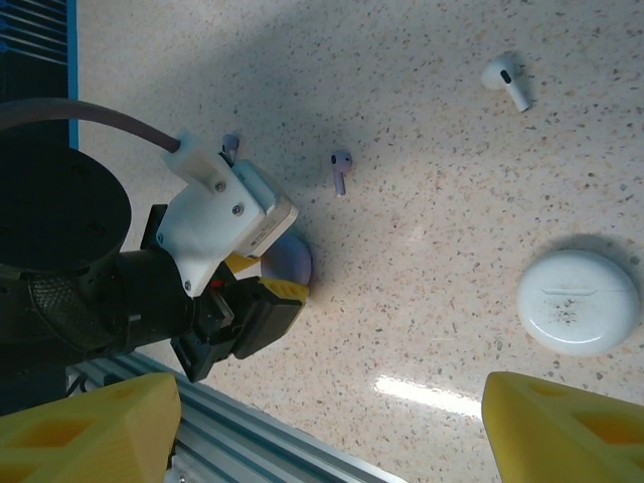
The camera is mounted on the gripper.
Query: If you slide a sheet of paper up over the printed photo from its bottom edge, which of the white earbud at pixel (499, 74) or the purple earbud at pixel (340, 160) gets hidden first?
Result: the purple earbud
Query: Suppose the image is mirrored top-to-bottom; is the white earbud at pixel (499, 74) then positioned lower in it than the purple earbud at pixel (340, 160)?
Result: yes
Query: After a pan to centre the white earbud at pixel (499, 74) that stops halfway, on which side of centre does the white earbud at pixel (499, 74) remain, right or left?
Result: right
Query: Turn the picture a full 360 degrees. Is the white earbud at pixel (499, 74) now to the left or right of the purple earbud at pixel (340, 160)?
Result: right
